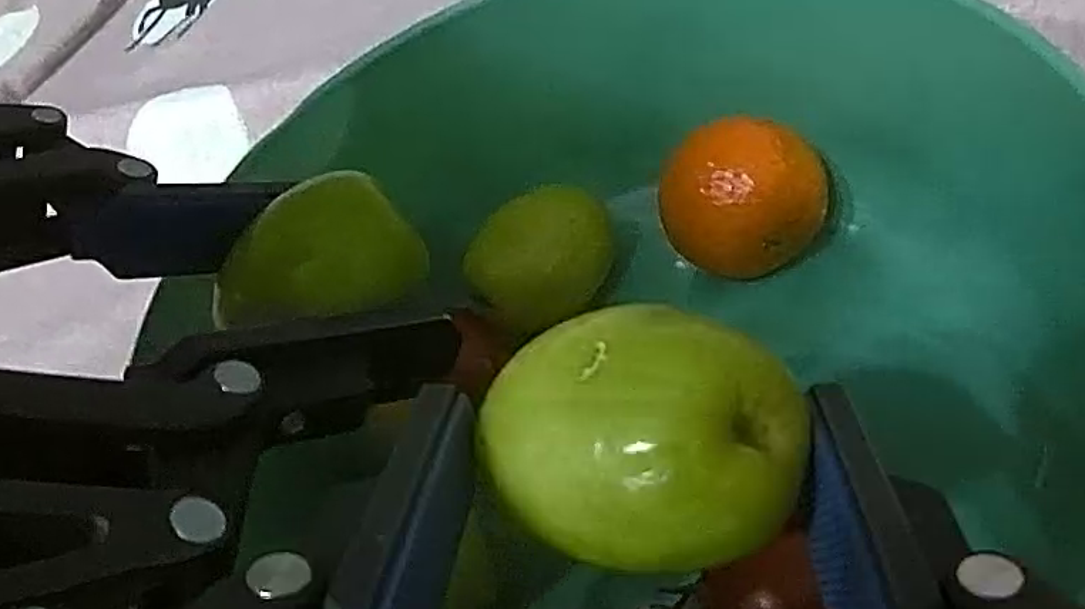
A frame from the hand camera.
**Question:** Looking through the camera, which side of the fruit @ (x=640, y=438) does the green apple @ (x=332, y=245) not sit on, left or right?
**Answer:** Right

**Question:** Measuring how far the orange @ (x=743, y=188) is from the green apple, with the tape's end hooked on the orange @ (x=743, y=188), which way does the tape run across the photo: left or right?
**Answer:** Left

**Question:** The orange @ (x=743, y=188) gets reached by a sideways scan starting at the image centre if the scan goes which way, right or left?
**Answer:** Right

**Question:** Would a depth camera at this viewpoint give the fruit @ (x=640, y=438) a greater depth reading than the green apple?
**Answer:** No

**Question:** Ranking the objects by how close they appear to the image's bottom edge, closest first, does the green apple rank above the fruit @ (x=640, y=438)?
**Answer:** No

